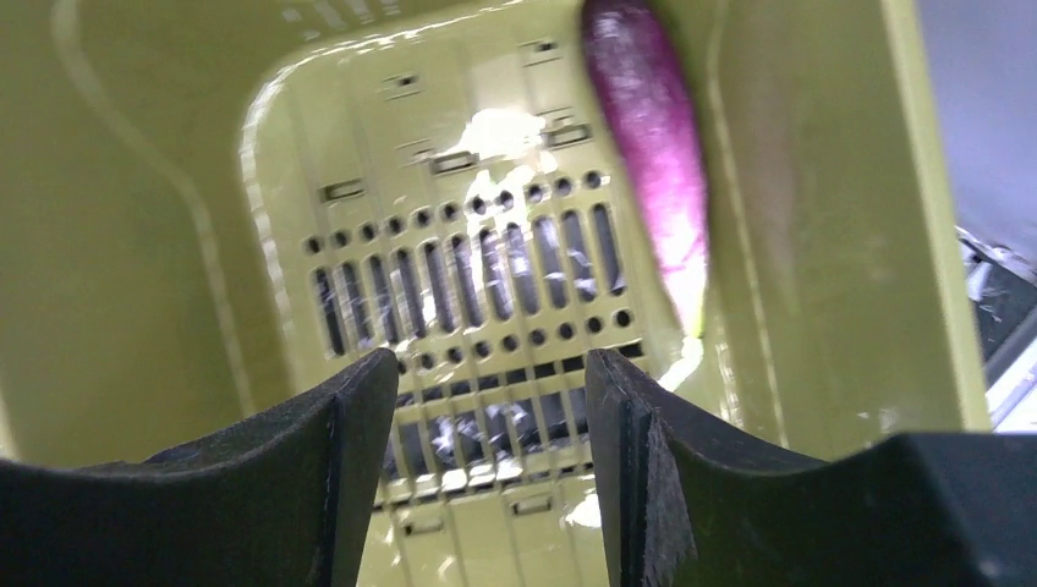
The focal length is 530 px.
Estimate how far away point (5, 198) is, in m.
0.167
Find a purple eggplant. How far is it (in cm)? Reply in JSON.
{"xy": [631, 60], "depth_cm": 23.9}
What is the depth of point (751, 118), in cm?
21.9
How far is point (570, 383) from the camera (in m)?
0.291
